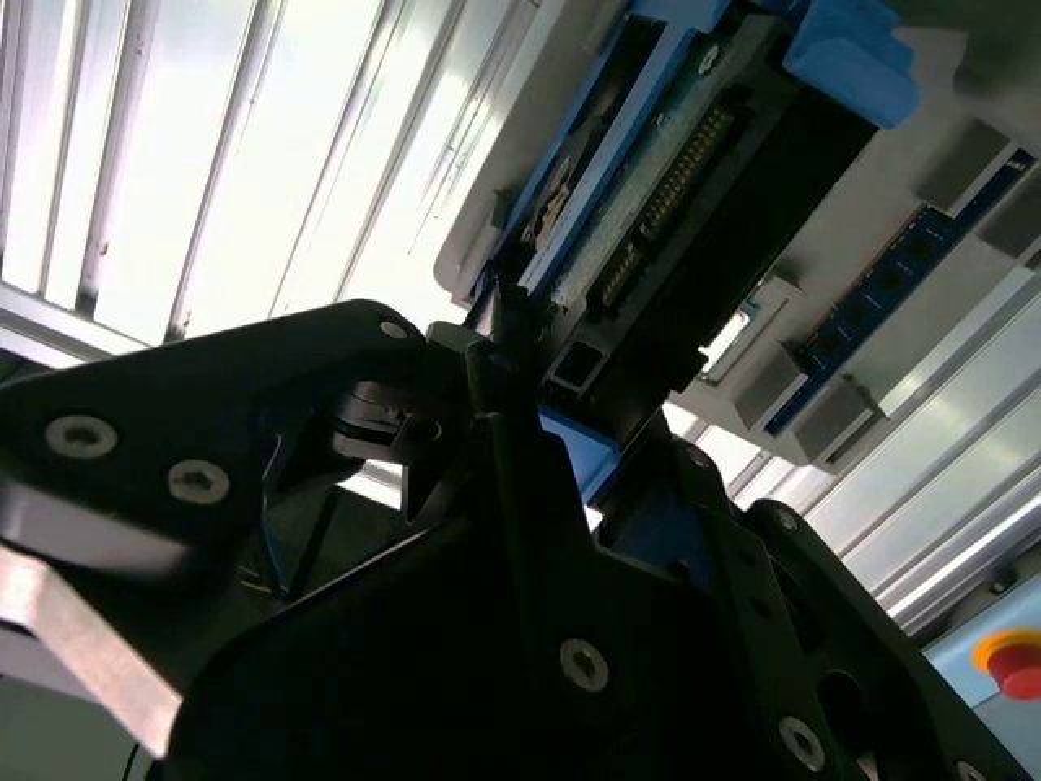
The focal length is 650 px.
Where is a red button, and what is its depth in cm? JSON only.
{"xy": [1014, 666], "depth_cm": 32.9}
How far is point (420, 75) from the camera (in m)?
0.238
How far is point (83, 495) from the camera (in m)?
0.060
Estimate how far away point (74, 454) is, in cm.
6.3
